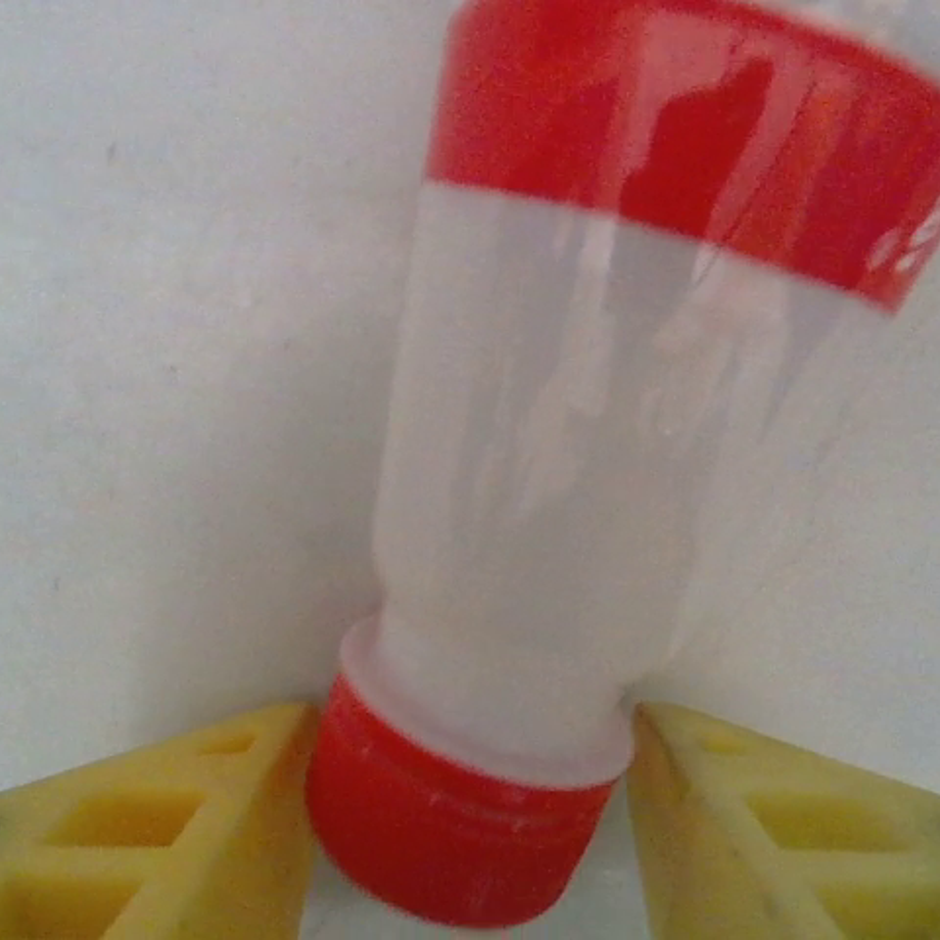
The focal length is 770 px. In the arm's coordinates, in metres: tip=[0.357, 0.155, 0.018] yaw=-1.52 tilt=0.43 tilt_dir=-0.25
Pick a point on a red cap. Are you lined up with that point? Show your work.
Red cap: pixel (463, 846)
Spot straight below the gripper: (477, 745)
Offset right in the image ≈ -0.005 m
Offset up in the image ≈ -0.001 m
Image right, in the arm's axes = (cos(yaw), sin(yaw)) = (cos(-1.52), sin(-1.52)) = (0.051, -0.999)
Image up, in the arm's axes = (-sin(yaw), cos(yaw)) = (0.999, 0.051)
Move = offset right × image right + offset up × image up = -0.005 × (0.051, -0.999) + (-0.001) × (0.999, 0.051) = (-0.001, 0.005) m
Target = tip + move = (0.357, 0.155) + (-0.001, 0.005) = (0.356, 0.160) m
Distance to move = √((-0.001)² + 0.005²) = 0.005 m
Lined up (within 0.02 m)? 0.005 < 0.02, so yes
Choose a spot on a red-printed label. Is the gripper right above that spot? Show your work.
Red-printed label: pixel (747, 128)
Spot straight below the gripper: (477, 745)
Offset right in the image ≈ 0.017 m
Offset up in the image ≈ 0.062 m
Image right, in the arm's axes = (cos(yaw), sin(yaw)) = (cos(-1.52), sin(-1.52)) = (0.051, -0.999)
Image up, in the arm's axes = (-sin(yaw), cos(yaw)) = (0.999, 0.051)
Move = offset right × image right + offset up × image up = 0.017 × (0.051, -0.999) + 0.062 × (0.999, 0.051) = (0.063, -0.014) m
Target = tip + move = (0.357, 0.155) + (0.063, -0.014) = (0.420, 0.141) m
Distance to move = √(0.063² + (-0.014)²) = 0.065 m
Lined up (within 0.02 m)? 0.065 ≥ 0.02, so no
